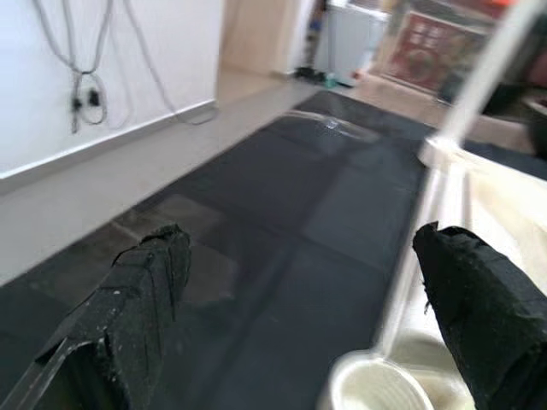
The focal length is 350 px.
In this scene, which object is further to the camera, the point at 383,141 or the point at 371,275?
the point at 383,141

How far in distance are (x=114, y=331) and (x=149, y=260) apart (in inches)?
0.77

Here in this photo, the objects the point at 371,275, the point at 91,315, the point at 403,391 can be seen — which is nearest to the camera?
the point at 91,315

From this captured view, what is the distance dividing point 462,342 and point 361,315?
200 mm

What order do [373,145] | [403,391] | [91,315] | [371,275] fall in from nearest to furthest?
[91,315] → [403,391] → [371,275] → [373,145]

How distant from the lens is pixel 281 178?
0.412 meters

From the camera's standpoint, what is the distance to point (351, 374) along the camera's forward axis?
17.9 cm

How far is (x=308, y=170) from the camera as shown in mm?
440

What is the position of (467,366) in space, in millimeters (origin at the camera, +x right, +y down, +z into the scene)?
(44, 37, 76)

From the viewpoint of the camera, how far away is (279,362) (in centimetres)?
22.1

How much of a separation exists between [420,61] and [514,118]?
320 millimetres

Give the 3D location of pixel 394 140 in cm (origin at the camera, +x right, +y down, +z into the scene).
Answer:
(20.9, -10.4, 57.9)

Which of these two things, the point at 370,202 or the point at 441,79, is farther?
the point at 441,79

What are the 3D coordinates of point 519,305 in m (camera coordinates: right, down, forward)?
(0.047, 0.020, 0.064)

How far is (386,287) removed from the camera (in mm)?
298

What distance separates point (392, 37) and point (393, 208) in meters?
0.852

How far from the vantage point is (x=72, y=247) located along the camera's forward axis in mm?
265

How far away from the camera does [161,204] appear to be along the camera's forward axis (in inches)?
13.02

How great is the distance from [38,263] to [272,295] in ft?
0.566

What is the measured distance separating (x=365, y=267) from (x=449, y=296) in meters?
0.238

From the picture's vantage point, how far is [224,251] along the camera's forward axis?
0.972ft

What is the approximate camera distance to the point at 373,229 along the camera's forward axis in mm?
366

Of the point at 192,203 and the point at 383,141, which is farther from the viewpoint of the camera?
the point at 383,141
